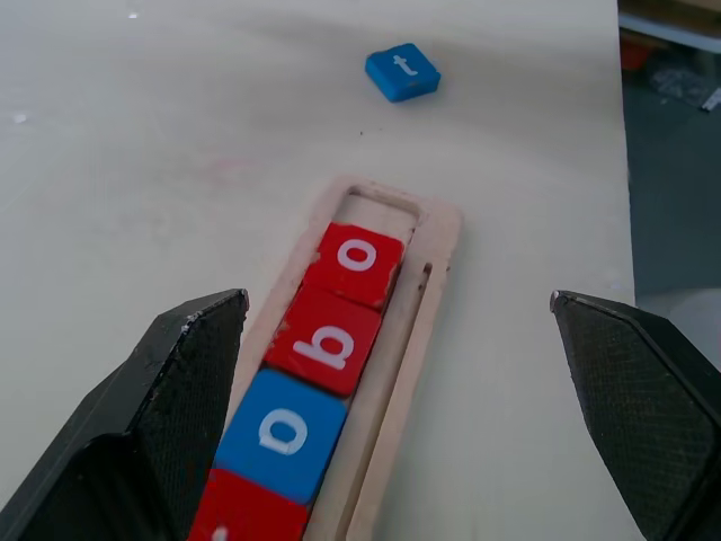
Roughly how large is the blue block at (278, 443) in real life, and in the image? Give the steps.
Physical size ~ 3.1 cm
Endpoints: (260, 484), (306, 385)
Apparent size = sqrt((306 - 260)**2 + (484 - 385)**2) = 109 px
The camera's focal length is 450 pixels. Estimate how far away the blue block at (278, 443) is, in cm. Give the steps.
Distance = focal length * physical size / apparent size = 450 * 3.1 / 109 = 12.8 cm
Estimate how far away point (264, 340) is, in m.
0.15
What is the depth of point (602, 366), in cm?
8.1
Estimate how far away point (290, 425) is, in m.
0.13
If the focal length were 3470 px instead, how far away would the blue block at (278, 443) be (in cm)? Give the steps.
Distance = focal length * physical size / apparent size = 3470 * 3.1 / 109 = 98.7 cm
